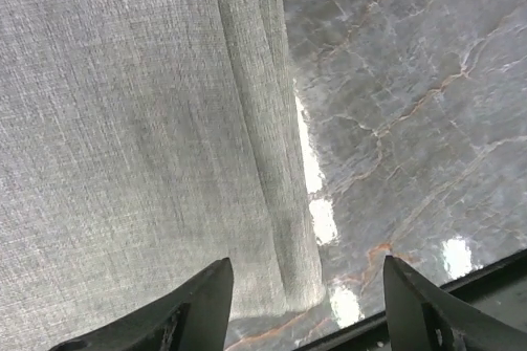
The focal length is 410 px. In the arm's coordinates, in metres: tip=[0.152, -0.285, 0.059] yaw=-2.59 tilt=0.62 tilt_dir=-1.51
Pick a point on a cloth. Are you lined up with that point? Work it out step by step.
Cloth: pixel (136, 154)
Spot straight below the gripper: (274, 226)
Gap right in the image ≈ -0.055 m
Gap up in the image ≈ 0.037 m
Image right, in the arm's axes = (cos(yaw), sin(yaw)) = (cos(-2.59), sin(-2.59)) = (-0.852, -0.524)
Image up, in the arm's axes = (-sin(yaw), cos(yaw)) = (0.524, -0.852)
Move = gap right × image right + gap up × image up = -0.055 × (-0.852, -0.524) + 0.037 × (0.524, -0.852) = (0.066, -0.003) m
Goal = tip + move = (0.152, -0.285) + (0.066, -0.003) = (0.218, -0.288) m
Distance to move = √(0.066² + (-0.003)²) = 0.066 m
Lined up (within 0.02 m)? 0.066 ≥ 0.02, so no
